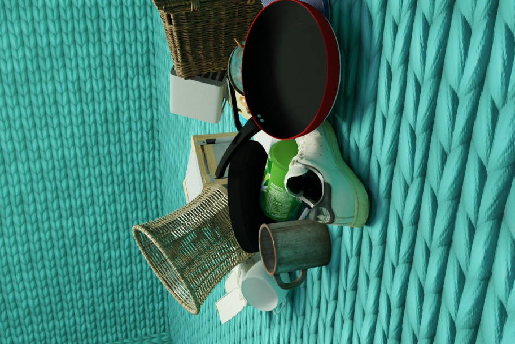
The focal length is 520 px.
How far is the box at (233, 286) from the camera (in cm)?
125.0
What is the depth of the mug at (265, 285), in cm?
110.0
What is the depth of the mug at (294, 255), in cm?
91.3
